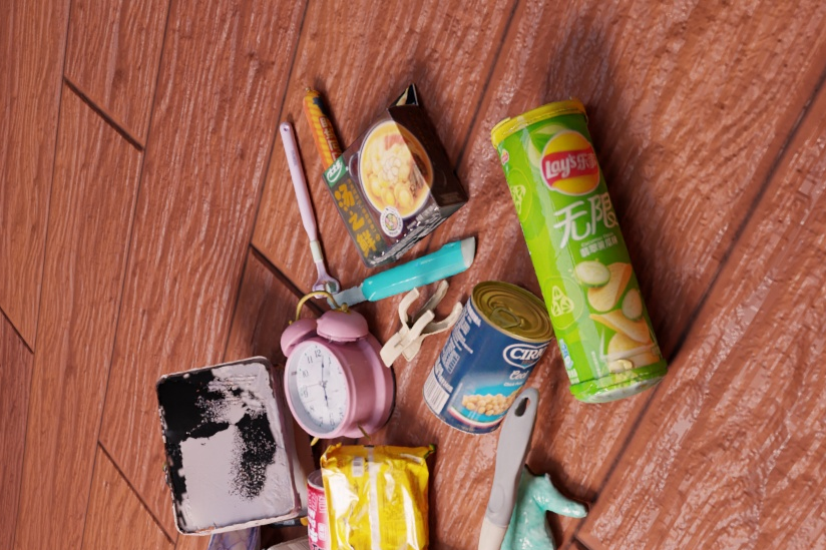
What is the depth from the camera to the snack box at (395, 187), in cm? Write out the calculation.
Edges: (415, 85), (369, 267)
True size across the view ≈ 17.1 cm
Size in the image = √((415 − 369)² + (267 − 85)²) = 188 px
Focal length ≈ 920 px
Distance = focal length × true size ÷ size in the image = 920 × 17.1 ÷ 188 = 83.7 cm
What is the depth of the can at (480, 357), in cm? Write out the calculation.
Edges: (525, 289), (453, 427)
True size across the view ≈ 13.1 cm
Size in the image = √((525 − 453)² + (427 − 289)²) = 156 px
Distance = focal length × true size ÷ size in the image = 920 × 13.1 ÷ 156 = 77.3 cm
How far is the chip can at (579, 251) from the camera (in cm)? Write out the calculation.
Edges: (532, 110), (625, 398)
True size across the view ≈ 22.5 cm
Size in the image = √((625 − 532)² + (398 − 110)²) = 303 px
Distance = focal length × true size ÷ size in the image = 920 × 22.5 ÷ 303 = 68.3 cm
